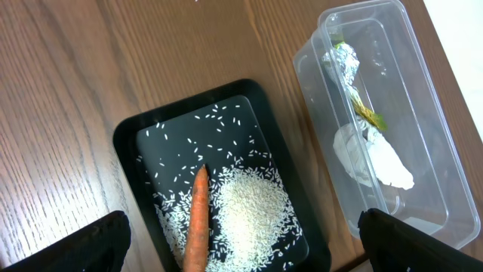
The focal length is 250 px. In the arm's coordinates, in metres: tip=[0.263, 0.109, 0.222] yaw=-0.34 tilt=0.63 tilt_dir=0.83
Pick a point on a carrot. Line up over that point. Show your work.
Carrot: at (195, 261)
Spot straight below the gripper: (193, 183)
Error right in the picture ≈ 0.004 m
Error up in the picture ≈ -0.088 m
Picture right, in the arm's axes = (cos(yaw), sin(yaw)) = (cos(-0.34), sin(-0.34)) = (0.943, -0.333)
Picture up, in the arm's axes = (-sin(yaw), cos(yaw)) = (0.333, 0.943)
Move = error right × picture right + error up × picture up = 0.004 × (0.943, -0.333) + (-0.088) × (0.333, 0.943) = (-0.026, -0.084) m
Target = tip + move = (0.263, 0.109) + (-0.026, -0.084) = (0.237, 0.025) m
Length of the move = √((-0.026)² + (-0.084)²) = 0.088 m
Lined up before the move (within 0.02 m)? 0.088 ≥ 0.02, so no
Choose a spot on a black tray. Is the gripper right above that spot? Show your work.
Black tray: at (240, 95)
Spot straight below the gripper: (193, 183)
Error right in the picture ≈ 0.059 m
Error up in the picture ≈ 0.117 m
Picture right, in the arm's axes = (cos(yaw), sin(yaw)) = (cos(-0.34), sin(-0.34)) = (0.943, -0.333)
Picture up, in the arm's axes = (-sin(yaw), cos(yaw)) = (0.333, 0.943)
Move = error right × picture right + error up × picture up = 0.059 × (0.943, -0.333) + 0.117 × (0.333, 0.943) = (0.095, 0.091) m
Target = tip + move = (0.263, 0.109) + (0.095, 0.091) = (0.358, 0.200) m
Length of the move = √(0.095² + 0.091²) = 0.132 m
Lined up (within 0.02 m)? 0.132 ≥ 0.02, so no
